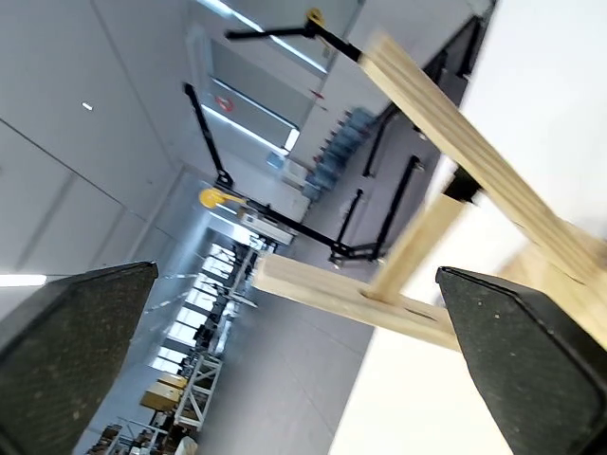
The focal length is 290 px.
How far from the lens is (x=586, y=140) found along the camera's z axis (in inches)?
11.01

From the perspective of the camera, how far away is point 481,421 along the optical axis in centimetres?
25.3

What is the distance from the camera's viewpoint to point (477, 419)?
257 mm

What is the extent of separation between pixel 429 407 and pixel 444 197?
0.774ft

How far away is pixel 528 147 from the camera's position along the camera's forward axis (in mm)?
346

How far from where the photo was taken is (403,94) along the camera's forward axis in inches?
6.35

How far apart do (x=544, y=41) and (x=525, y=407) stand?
55.0cm

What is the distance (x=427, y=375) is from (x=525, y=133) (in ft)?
1.059

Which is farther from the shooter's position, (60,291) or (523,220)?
(523,220)

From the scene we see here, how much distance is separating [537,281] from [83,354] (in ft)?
1.048

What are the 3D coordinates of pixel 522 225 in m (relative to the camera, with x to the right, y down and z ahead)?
(0.144, -0.015, 0.189)

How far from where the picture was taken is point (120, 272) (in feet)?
0.257

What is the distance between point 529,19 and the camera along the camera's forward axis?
451mm

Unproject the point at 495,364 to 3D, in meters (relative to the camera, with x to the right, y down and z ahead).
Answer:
(0.047, 0.028, 0.070)

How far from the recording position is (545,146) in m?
0.324

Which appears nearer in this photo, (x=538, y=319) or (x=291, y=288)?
(x=538, y=319)

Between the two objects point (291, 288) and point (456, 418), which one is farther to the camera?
point (456, 418)

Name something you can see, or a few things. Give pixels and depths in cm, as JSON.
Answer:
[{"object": "crossbar", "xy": [408, 244], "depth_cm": 21.8}]
